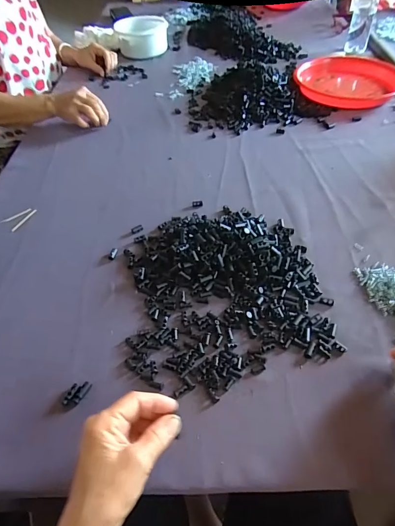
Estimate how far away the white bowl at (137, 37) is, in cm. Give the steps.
Edge pixels: (113, 31), (167, 31)
True size ~ 17.3 cm
Size in the image = 167 - 113 = 54 px
Focal length ~ 350 px
Distance from the camera = focal length * true size / size in the image = 350 * 17.3 / 54 = 112.1 cm
